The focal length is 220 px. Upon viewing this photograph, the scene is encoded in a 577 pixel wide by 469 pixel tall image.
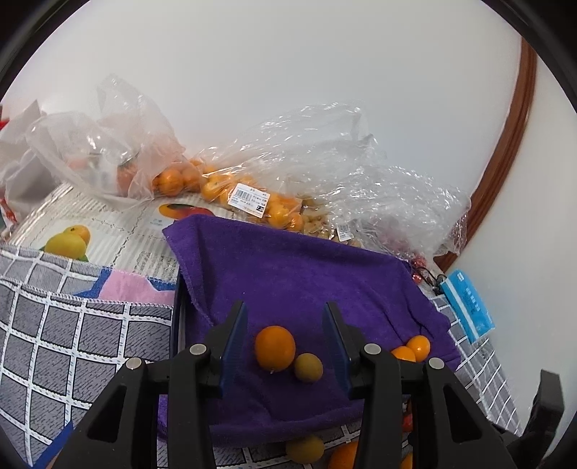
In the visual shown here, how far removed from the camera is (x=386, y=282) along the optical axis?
32.2 cm

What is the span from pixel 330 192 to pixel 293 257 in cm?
14.6

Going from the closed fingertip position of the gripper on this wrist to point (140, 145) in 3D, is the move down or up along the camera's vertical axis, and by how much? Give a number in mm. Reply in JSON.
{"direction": "up", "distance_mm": 135}

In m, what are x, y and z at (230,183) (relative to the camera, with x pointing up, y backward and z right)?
(0.101, -0.313, -0.081)

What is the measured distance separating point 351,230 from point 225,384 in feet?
1.041

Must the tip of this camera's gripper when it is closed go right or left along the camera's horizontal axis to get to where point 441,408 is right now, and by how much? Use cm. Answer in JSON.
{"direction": "right", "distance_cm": 4.9}

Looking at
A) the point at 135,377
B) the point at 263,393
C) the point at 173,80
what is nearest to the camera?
the point at 135,377

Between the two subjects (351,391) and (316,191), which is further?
(316,191)

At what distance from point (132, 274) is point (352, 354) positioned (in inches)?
7.57

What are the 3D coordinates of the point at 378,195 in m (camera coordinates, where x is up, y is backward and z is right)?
(0.091, -0.333, 0.152)

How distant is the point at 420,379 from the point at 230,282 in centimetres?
18.4

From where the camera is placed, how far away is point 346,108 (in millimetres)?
254

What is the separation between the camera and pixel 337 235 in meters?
0.337

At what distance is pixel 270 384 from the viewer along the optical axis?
146mm

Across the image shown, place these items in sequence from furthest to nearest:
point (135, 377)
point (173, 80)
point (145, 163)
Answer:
point (173, 80), point (145, 163), point (135, 377)

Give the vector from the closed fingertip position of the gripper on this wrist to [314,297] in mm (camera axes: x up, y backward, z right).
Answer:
(-17, -113, 33)

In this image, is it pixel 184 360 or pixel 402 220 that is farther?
pixel 402 220

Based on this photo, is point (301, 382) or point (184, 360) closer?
point (184, 360)

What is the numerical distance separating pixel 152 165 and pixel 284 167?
0.192m

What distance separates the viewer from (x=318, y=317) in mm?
223

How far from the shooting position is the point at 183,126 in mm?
305

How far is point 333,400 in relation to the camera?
15.2 cm

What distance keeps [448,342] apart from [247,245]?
0.298 metres

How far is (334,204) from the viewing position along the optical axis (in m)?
0.343

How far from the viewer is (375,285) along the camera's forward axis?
1.015ft

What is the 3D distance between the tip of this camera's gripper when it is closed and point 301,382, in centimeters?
7.6

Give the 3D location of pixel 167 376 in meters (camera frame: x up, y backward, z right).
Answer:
(-0.048, -0.065, -0.044)
